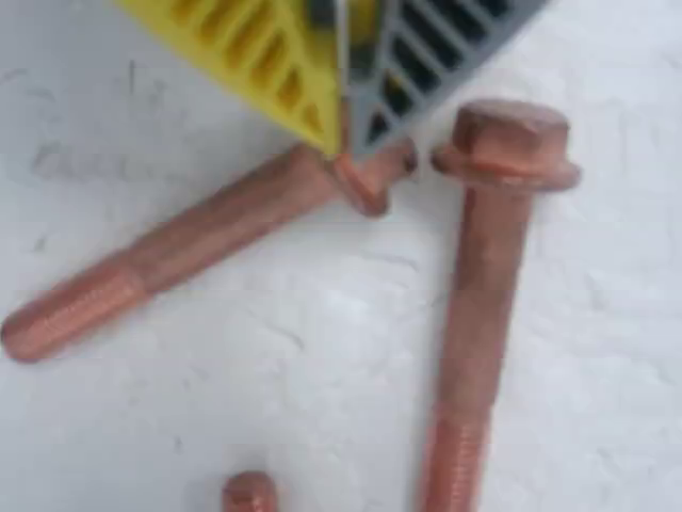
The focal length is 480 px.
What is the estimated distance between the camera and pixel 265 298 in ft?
0.45

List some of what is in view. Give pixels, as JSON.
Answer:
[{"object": "copper bolt", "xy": [192, 245]}]

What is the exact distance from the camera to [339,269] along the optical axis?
13.5 cm
